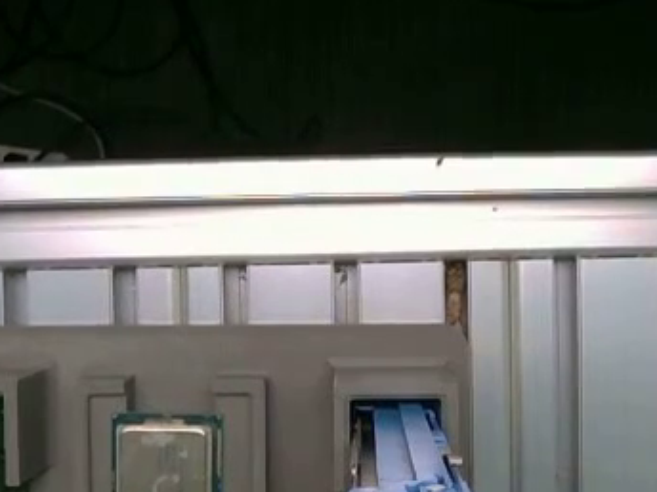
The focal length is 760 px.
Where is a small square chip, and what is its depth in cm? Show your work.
Position in the image: (169, 456)
Edge pixels: (115, 469), (220, 469)
Apparent size = 220 - 115 = 105 px
Real size ≈ 3.5 cm
Distance from the camera = focal length × real size / apparent size = 760 × 3.5 / 105 = 25.3 cm
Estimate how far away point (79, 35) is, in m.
1.09
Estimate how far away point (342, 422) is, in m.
0.23
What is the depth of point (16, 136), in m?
1.10
